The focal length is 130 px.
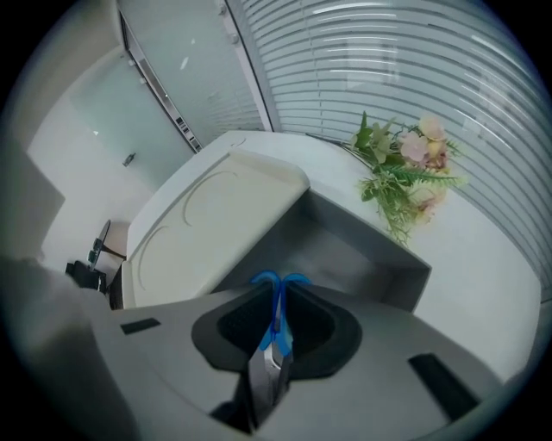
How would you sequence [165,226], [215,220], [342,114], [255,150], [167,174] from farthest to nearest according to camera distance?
[167,174] → [255,150] → [342,114] → [165,226] → [215,220]

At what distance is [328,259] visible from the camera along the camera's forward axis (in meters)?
0.148

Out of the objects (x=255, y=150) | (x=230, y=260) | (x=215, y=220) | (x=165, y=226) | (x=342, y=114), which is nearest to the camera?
(x=230, y=260)

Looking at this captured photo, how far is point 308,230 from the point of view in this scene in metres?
0.173

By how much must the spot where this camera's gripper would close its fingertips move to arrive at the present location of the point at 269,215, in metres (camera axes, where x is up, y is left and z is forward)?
(0.056, 0.000, 0.002)

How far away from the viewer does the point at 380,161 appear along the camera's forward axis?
0.156m

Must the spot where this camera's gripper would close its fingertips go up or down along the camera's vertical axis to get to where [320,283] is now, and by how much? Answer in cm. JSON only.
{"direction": "down", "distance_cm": 2.2}

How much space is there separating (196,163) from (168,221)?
371 millimetres

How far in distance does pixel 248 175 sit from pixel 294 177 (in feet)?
0.195

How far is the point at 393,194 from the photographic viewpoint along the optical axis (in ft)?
0.439

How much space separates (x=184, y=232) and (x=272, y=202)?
106 millimetres

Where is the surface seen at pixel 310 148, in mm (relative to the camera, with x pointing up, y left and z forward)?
(158, -72, 266)

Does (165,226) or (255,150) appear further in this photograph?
(255,150)

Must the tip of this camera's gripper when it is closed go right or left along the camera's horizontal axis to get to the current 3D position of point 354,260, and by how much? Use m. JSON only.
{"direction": "right", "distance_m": 0.099}

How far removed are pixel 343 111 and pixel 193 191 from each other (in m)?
0.336

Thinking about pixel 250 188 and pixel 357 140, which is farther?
pixel 357 140

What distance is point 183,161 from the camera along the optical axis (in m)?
1.671

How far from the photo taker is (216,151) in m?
0.410

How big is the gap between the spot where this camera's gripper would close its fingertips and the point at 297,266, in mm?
58

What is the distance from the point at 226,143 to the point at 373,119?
1.476ft

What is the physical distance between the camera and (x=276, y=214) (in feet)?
0.358

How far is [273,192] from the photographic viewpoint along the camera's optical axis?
0.121 m

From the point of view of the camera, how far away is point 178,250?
118 millimetres

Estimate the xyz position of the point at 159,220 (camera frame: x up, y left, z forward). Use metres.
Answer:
(-0.003, 0.174, 0.154)

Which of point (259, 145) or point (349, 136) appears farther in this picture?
point (259, 145)

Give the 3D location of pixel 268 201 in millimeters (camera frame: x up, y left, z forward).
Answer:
(16, 8, 117)

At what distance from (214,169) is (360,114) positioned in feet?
1.003
